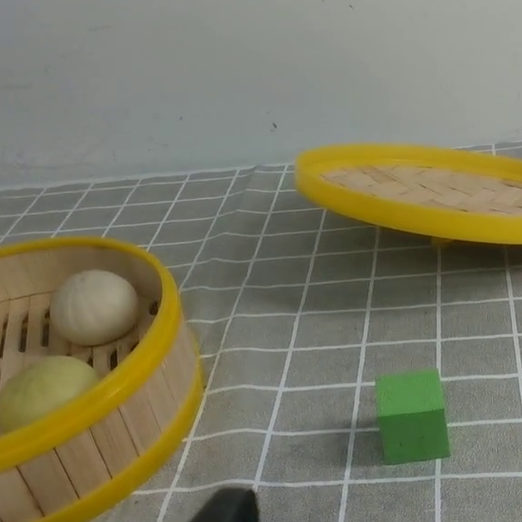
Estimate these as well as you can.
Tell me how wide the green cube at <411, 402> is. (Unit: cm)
3.4

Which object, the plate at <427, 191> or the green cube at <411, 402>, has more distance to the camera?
plate

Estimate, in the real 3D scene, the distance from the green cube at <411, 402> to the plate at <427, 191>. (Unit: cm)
25.8

